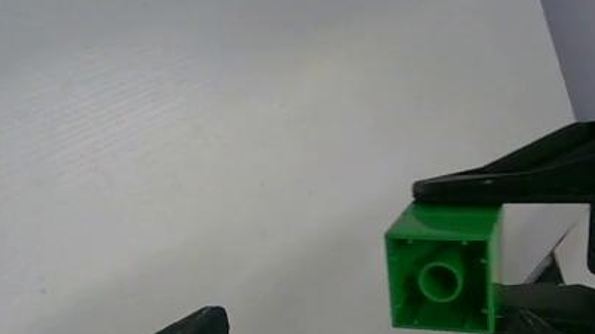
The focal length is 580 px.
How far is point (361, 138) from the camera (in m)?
0.477
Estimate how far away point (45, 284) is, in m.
0.320
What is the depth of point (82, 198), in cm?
33.3
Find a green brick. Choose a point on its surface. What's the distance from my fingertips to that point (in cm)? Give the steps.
Where the fingertips would meet: at (361, 321), depth ≈ 14.9 cm
Green brick: at (442, 250), depth ≈ 17.1 cm
Forward = object depth - fingertip depth = 17.1 - 14.9 = 2.2 cm
Right of the fingertips ≈ 2.3 cm
Down from the fingertips ≈ -1.9 cm
Total distance = √(forward² + right² + down²) = √(2.2² + 2.3² + (-1.9)²) = 3.7 cm
